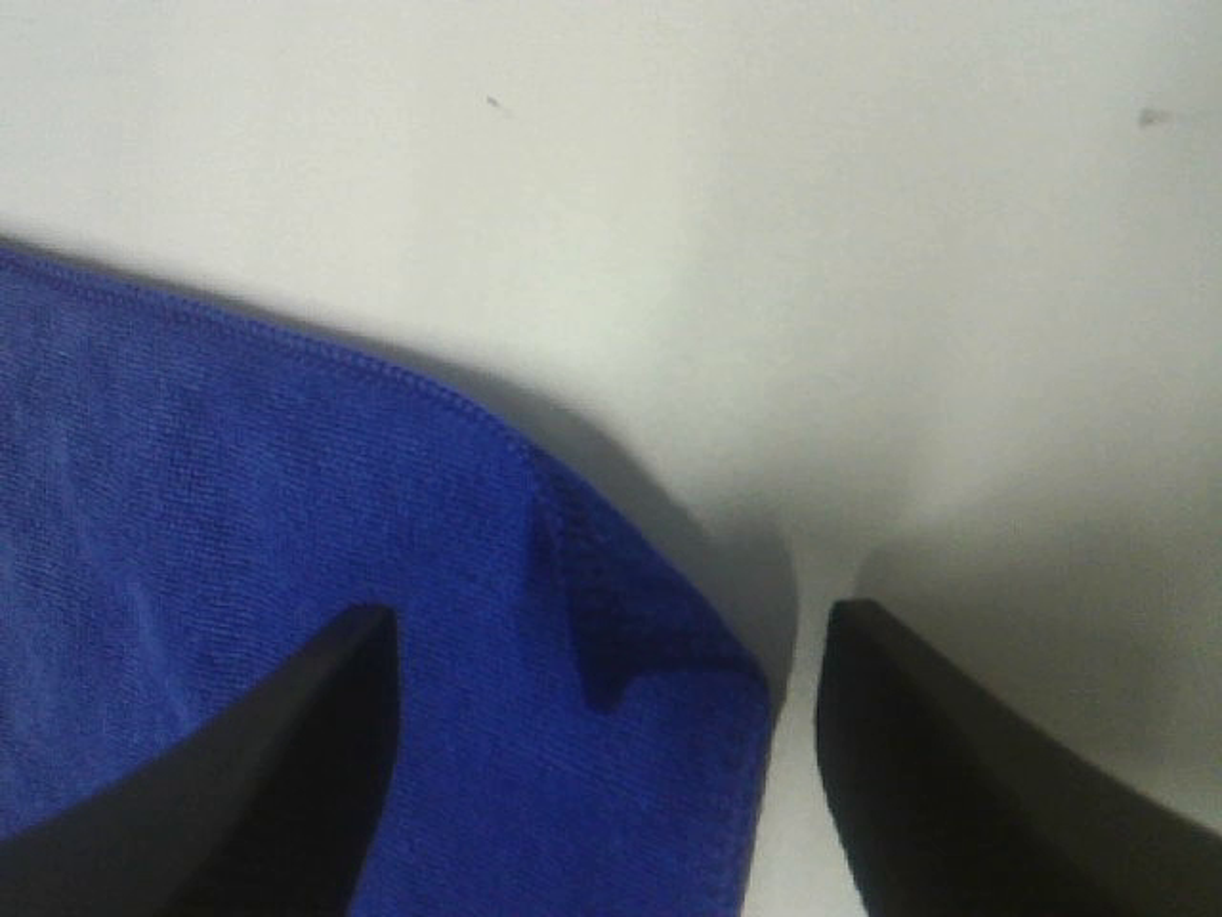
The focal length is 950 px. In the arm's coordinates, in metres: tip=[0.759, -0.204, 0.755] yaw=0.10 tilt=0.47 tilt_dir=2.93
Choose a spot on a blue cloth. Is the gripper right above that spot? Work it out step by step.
Blue cloth: at (222, 478)
Where the gripper would land: (629, 656)
Offset right in the image ≈ -0.081 m
Offset up in the image ≈ 0.011 m
Image right, in the arm's axes = (cos(yaw), sin(yaw)) = (cos(0.10), sin(0.10)) = (0.995, 0.100)
Image up, in the arm's axes = (-sin(yaw), cos(yaw)) = (-0.100, 0.995)
Move = offset right × image right + offset up × image up = -0.081 × (0.995, 0.100) + 0.011 × (-0.100, 0.995) = (-0.082, 0.003) m
Target = tip + move = (0.759, -0.204) + (-0.082, 0.003) = (0.677, -0.201) m
Length of the move = √((-0.082)² + 0.003²) = 0.082 m
Lined up (within 0.02 m)? 0.082 ≥ 0.02, so no
